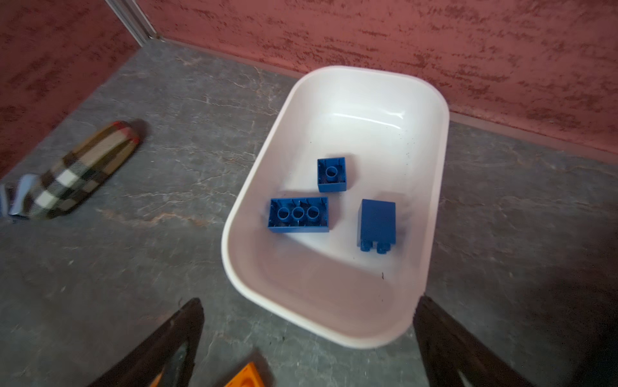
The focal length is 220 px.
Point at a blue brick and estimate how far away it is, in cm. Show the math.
Pixel: (297, 214)
Edges: (269, 215), (328, 214)
Span in pixels = sqrt((328 - 269)**2 + (215 - 214)**2) = 59 px
Actual span ~ 6.3 cm
Distance from the camera = focal length * actual span / span in pixels = 220 * 6.3 / 59 = 23.5 cm
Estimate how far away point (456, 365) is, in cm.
6.8
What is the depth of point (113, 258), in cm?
26.7
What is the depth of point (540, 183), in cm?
23.3
